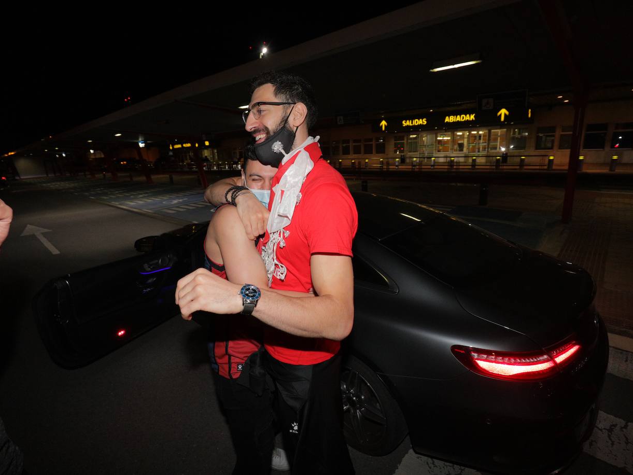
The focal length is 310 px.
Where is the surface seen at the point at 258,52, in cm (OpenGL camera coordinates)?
(-487, 1553, -2608)

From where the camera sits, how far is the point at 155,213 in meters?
11.9

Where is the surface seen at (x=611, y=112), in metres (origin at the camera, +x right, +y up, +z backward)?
(19.00, 8.09, -20.92)

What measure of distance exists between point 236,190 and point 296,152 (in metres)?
0.42

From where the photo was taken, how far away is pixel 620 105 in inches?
811

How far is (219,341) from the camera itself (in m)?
1.93

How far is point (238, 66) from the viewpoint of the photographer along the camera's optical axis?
26.4ft

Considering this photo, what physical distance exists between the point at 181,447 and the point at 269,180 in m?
2.21

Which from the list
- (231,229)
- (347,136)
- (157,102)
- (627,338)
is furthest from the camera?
(347,136)

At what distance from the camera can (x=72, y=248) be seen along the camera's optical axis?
25.8 ft

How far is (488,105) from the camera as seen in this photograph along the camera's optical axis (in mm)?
10961

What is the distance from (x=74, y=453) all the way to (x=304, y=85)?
10.4ft

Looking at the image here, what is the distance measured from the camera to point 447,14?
4.84 m

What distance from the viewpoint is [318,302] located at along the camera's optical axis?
1129 millimetres

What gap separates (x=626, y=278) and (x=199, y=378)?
6.23 metres

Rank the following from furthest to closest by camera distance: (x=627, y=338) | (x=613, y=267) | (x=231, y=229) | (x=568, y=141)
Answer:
(x=568, y=141) > (x=613, y=267) > (x=627, y=338) > (x=231, y=229)

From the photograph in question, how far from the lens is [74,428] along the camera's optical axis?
103 inches

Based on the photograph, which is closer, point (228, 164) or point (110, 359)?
point (110, 359)

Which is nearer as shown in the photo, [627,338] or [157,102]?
[627,338]

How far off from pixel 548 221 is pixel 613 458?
771 centimetres

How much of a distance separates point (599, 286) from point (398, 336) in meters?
4.50

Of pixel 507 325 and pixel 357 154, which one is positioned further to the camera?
pixel 357 154

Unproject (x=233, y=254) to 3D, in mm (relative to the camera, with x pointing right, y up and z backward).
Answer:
(-396, -80, -1469)
